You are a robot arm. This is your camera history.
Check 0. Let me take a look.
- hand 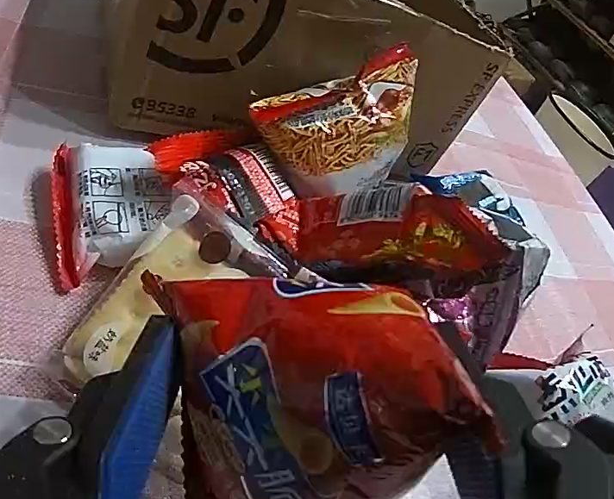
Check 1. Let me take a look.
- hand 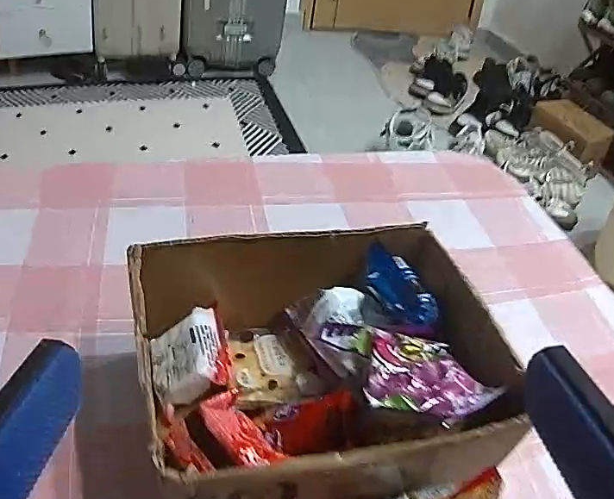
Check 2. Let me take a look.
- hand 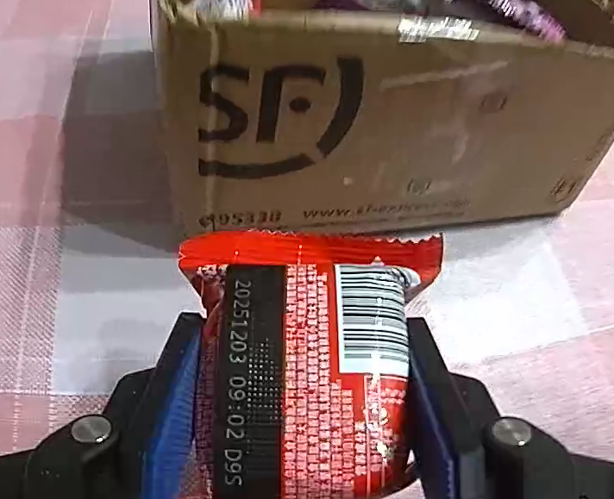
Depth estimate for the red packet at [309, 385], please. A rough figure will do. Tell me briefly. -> Roughly 0.10 m from the viewpoint.
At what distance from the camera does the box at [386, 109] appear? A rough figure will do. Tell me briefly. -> 0.20 m, roughly.
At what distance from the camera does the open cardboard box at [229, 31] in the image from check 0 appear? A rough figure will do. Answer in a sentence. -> I'd estimate 0.24 m.
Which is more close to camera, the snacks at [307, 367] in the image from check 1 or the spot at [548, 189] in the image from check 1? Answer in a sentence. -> The snacks at [307, 367] in the image from check 1 is in front.
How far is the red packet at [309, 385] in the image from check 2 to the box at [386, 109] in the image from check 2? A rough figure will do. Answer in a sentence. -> The distance is about 0.13 m.
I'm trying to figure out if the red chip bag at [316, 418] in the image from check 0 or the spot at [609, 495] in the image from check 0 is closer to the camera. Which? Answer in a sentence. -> The spot at [609, 495] in the image from check 0 sits closer.
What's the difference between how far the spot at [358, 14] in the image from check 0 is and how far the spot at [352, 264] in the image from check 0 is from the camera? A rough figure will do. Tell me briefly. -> Approximately 0.04 m.
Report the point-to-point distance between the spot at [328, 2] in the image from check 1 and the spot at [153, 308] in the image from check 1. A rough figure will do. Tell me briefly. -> Around 2.84 m.
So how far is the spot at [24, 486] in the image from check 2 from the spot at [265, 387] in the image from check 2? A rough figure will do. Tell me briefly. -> About 0.05 m apart.
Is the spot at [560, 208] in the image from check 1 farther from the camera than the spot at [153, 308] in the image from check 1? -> Yes
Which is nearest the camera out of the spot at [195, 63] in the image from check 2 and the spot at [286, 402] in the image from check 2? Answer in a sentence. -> The spot at [286, 402] in the image from check 2 is in front.
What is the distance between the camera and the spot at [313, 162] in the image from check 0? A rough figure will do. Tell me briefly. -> Around 0.25 m.
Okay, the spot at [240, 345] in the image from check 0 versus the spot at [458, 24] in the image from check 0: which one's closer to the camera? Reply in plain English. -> The spot at [240, 345] in the image from check 0, it seems.
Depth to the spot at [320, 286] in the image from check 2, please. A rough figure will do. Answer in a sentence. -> The depth is 0.12 m.
